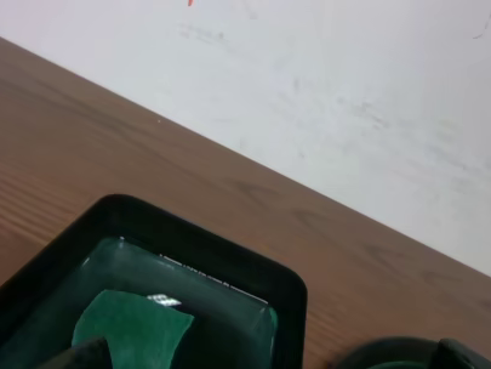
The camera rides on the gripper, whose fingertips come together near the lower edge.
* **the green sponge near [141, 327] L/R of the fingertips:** Left.
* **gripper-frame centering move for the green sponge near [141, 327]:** 8.4 cm to the left / 10.1 cm down.
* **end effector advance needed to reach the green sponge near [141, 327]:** 12.5 cm.
